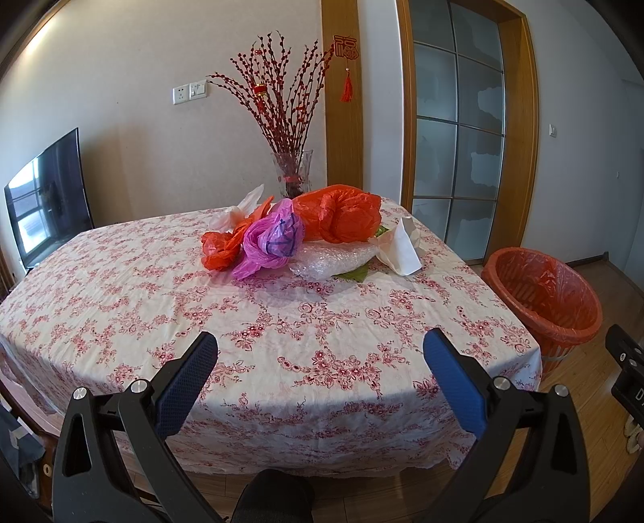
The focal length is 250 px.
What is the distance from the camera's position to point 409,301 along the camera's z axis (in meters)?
0.294

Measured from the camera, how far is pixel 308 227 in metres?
0.341

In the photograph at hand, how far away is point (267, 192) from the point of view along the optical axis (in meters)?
1.086

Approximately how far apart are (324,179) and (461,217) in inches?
43.74

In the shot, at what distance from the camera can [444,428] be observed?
0.844 ft

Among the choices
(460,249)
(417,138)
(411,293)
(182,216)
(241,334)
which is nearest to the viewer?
(241,334)

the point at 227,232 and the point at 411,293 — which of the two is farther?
the point at 227,232

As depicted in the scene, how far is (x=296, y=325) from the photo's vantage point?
0.264 metres

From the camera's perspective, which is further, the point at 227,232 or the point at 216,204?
the point at 216,204

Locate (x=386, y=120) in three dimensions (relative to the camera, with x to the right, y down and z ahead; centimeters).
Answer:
(29.4, -63.7, 96.3)

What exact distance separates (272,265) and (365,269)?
13.8cm

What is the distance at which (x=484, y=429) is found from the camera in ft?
0.153

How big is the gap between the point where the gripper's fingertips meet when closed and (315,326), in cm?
13.6

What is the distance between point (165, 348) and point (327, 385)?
0.180 meters

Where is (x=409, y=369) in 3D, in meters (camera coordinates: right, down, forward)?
(0.082, 0.101, 0.205)

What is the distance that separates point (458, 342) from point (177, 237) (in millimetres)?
564

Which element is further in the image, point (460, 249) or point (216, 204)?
point (460, 249)

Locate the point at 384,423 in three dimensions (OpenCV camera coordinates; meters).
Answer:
(0.065, 0.167, 0.210)

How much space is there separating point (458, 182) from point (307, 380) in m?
1.687

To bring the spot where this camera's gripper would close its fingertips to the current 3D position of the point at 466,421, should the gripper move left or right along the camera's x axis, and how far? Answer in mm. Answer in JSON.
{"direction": "right", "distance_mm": 51}

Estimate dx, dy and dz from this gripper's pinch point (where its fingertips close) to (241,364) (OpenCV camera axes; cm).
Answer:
(-7.6, 6.4, 8.4)

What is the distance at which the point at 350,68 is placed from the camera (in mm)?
818

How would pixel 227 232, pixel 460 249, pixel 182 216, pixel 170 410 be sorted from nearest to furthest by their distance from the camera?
pixel 170 410
pixel 227 232
pixel 182 216
pixel 460 249

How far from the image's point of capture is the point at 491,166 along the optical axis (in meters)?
1.390

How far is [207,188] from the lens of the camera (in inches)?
41.05

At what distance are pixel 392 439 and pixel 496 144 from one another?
1906mm

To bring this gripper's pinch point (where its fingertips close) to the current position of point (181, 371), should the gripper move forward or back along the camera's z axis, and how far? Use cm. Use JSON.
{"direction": "back", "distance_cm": 5.6}
